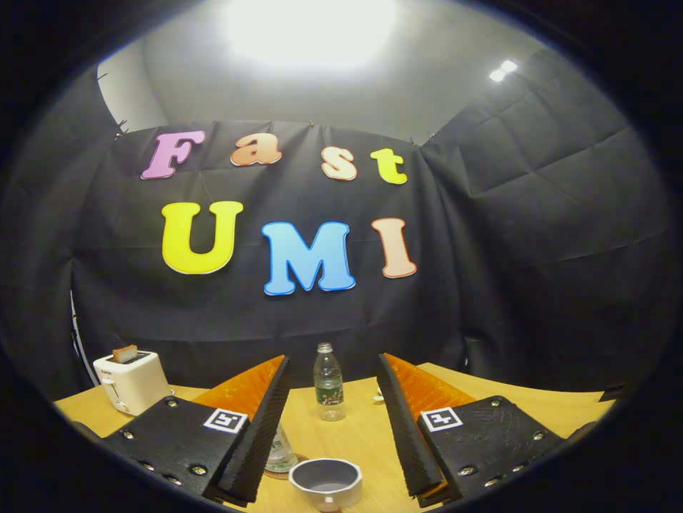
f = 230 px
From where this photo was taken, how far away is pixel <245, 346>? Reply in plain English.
64.3 cm.
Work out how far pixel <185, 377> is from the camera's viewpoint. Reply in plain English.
I'd say 52.5 cm.
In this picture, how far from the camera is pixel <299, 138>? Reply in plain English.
The camera is 99.6 cm from pixel <299, 138>.
